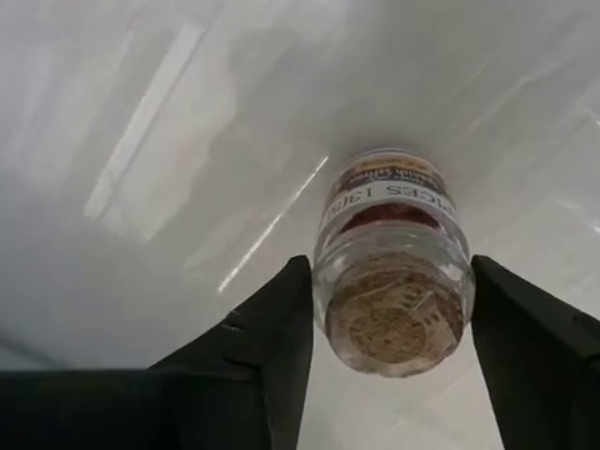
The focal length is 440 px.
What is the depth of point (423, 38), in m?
0.123
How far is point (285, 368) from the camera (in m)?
0.074
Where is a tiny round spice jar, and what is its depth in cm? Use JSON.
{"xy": [391, 271], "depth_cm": 8.3}
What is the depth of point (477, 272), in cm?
9.7
